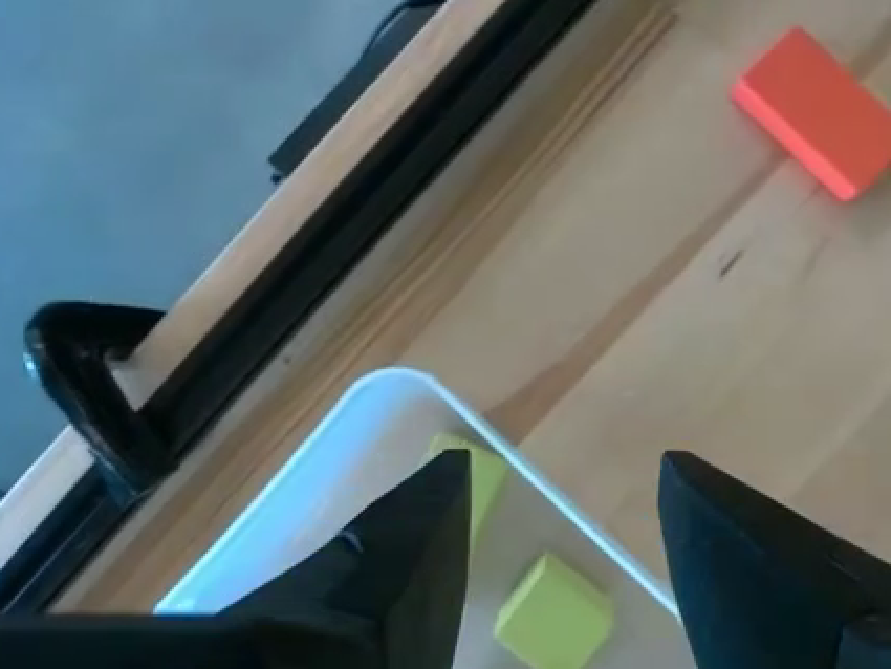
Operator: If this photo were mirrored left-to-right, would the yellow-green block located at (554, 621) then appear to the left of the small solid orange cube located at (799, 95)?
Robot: No
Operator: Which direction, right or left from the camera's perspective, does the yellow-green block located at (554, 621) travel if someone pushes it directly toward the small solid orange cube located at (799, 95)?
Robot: Right
